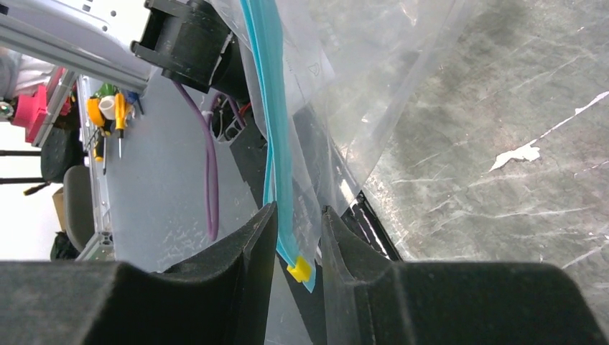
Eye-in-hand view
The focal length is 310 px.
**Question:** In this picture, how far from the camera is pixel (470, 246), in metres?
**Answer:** About 0.244 m.

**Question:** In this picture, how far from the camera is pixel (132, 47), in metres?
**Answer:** About 0.317 m.

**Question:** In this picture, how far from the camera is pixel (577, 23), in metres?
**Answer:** About 0.227 m.

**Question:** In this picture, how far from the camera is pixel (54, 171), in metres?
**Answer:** About 1.434 m.

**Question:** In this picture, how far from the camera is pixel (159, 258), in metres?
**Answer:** About 0.508 m.

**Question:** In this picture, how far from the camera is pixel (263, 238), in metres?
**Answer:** About 0.105 m.

